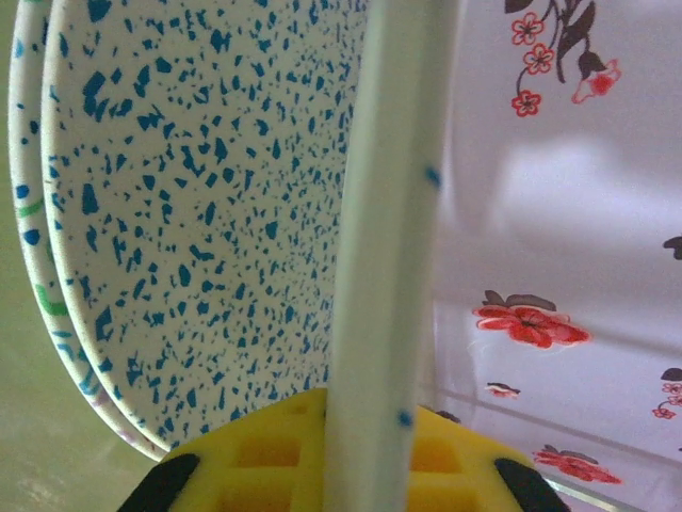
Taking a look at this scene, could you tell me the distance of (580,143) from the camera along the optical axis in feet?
1.021

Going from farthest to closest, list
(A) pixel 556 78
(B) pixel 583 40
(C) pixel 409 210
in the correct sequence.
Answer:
1. (A) pixel 556 78
2. (B) pixel 583 40
3. (C) pixel 409 210

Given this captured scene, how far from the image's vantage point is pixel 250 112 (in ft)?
0.434

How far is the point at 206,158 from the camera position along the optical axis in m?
0.120

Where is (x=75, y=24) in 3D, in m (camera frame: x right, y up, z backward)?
(-0.048, 0.042, -0.075)

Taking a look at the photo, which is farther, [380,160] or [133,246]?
[133,246]

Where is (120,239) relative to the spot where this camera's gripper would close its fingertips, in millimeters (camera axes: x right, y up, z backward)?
(-53, 34, -2)

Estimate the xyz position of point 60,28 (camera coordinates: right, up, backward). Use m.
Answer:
(-0.049, 0.040, -0.073)

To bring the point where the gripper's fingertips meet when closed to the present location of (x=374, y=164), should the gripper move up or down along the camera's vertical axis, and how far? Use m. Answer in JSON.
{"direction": "up", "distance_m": 0.044}

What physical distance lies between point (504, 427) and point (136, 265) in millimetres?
671

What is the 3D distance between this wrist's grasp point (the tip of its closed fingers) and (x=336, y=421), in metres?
0.026

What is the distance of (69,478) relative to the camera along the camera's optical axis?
11.4 cm

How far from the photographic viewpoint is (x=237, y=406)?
0.154 m

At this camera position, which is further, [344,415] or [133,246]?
[133,246]

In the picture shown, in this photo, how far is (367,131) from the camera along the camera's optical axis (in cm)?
6.9

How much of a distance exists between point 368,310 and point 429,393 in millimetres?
604

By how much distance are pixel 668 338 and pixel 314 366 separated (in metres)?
0.385

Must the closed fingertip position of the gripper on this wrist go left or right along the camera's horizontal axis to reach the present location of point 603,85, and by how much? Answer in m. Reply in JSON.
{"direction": "right", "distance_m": 0.176}

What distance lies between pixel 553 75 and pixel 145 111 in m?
0.285

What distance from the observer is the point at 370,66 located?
2.71 inches

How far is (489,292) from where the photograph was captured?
457mm

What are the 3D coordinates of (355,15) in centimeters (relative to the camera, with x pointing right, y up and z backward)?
(0.6, 10.3, -17.9)

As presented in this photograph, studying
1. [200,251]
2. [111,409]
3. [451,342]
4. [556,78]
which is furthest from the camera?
[451,342]

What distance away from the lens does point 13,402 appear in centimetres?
9.8

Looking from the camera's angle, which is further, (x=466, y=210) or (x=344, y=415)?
(x=466, y=210)

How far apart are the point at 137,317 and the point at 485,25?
11.39 inches

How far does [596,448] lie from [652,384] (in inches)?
7.20
